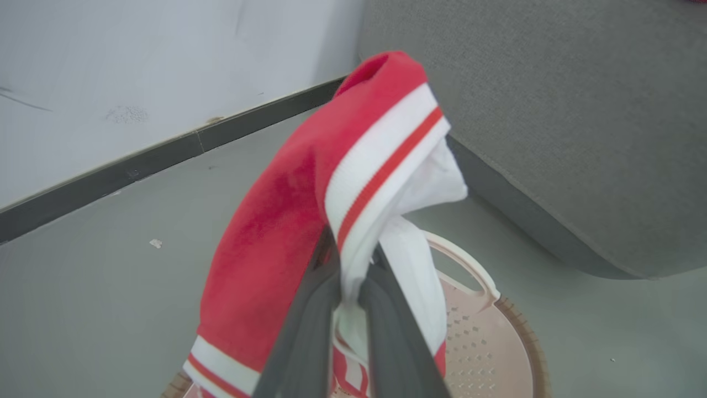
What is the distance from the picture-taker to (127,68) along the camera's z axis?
11.18 inches

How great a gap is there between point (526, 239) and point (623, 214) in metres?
0.187

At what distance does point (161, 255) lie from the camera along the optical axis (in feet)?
1.054

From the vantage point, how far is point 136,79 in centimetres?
29.9

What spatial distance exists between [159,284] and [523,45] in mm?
485

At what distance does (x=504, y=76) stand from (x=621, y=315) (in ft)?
1.447

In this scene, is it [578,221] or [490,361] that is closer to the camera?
[490,361]

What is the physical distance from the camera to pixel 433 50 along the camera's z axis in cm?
35.0

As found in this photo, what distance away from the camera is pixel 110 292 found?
0.287m

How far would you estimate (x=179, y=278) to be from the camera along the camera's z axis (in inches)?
12.26

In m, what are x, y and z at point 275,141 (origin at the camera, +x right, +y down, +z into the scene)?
(-0.136, -0.084, 0.467)

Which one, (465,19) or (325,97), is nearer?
(465,19)

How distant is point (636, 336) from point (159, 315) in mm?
678

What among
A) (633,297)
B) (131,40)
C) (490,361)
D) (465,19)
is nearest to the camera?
(490,361)

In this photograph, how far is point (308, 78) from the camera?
0.486 m

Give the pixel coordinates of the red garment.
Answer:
[287, 221]

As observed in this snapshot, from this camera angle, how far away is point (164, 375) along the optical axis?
0.848 feet

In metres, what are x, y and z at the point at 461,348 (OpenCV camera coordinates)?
(0.104, 0.153, 0.257)
